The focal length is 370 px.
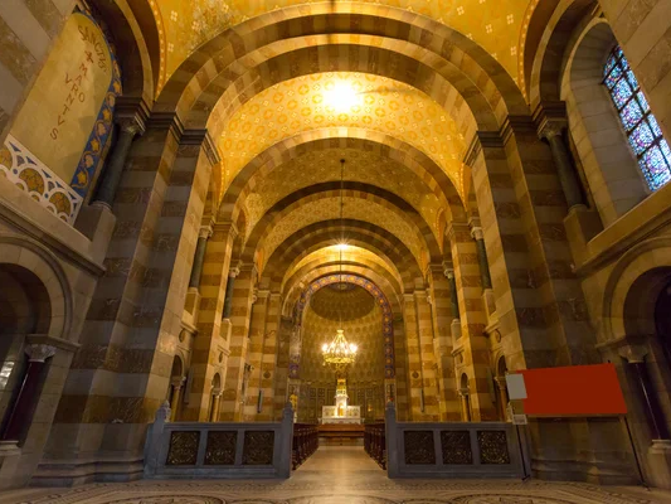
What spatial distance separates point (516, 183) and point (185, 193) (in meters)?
6.47

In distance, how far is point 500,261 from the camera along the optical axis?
6733 millimetres

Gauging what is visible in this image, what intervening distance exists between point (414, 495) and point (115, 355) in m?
4.75

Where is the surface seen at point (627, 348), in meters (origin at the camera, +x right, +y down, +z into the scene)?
(4.00, 1.32, 4.99)

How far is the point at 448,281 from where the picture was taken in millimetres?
13739

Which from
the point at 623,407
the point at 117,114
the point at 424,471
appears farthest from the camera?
the point at 117,114

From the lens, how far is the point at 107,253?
20.4 feet

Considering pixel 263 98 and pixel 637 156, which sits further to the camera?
pixel 263 98

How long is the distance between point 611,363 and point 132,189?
26.6 ft

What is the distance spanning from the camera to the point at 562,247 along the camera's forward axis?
20.5ft

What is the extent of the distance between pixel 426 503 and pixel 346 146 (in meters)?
10.5

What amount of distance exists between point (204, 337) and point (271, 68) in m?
7.19

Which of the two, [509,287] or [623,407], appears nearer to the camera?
[623,407]

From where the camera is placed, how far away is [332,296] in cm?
2663

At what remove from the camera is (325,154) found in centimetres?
1355

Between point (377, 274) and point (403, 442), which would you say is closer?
point (403, 442)

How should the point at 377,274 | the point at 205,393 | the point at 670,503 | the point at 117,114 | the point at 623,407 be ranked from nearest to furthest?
the point at 670,503
the point at 623,407
the point at 117,114
the point at 205,393
the point at 377,274

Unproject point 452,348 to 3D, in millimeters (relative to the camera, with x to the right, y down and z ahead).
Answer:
(4116, 3380, 12874)

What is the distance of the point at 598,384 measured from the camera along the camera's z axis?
4.86 m

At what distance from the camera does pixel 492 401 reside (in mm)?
9592

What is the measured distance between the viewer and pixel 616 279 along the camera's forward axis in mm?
5244

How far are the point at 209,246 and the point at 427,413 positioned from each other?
422 inches

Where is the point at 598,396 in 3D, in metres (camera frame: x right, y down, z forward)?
(3.47, 1.90, 4.81)
